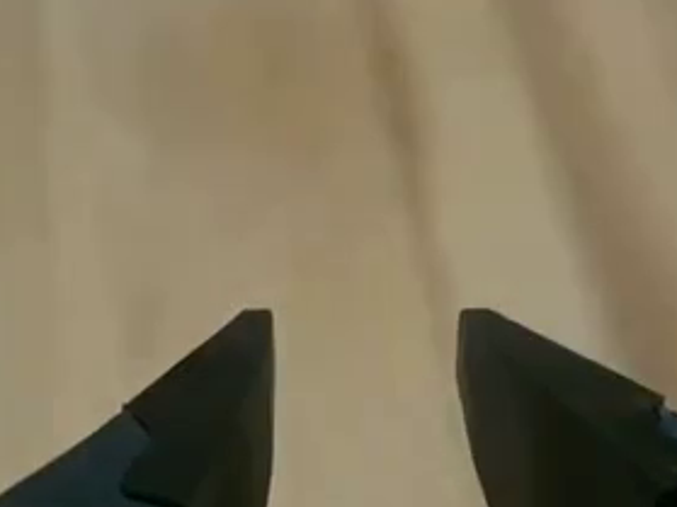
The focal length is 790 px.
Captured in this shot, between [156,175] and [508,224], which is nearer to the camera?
[508,224]

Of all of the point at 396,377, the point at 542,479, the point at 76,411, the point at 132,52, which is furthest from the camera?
the point at 132,52

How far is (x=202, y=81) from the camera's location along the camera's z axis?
31.0cm

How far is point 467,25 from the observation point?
287mm

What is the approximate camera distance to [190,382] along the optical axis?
0.268 ft

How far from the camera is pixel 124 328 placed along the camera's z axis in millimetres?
282

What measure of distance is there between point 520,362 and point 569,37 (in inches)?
8.41

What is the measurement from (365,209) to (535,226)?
0.057 metres

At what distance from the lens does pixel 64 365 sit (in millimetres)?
284

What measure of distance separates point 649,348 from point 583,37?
0.357 feet

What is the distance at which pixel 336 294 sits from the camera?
10.46 inches

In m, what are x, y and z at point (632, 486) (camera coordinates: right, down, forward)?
(0.023, 0.019, 0.065)

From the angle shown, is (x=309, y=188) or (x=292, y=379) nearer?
(x=292, y=379)

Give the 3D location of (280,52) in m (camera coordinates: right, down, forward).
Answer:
(-0.023, -0.079, 0.305)

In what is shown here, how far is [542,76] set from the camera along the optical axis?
0.272 metres

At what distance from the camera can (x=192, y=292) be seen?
28.0cm

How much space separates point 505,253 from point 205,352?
17.8cm

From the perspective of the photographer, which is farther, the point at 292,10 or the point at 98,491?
the point at 292,10

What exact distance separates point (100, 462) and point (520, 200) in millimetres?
213

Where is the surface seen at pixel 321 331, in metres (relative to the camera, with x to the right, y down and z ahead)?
(-0.006, 0.026, 0.263)

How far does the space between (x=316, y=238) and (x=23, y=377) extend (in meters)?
0.121

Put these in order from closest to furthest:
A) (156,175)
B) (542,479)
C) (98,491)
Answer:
(98,491) < (542,479) < (156,175)

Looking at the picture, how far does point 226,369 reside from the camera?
0.278 feet
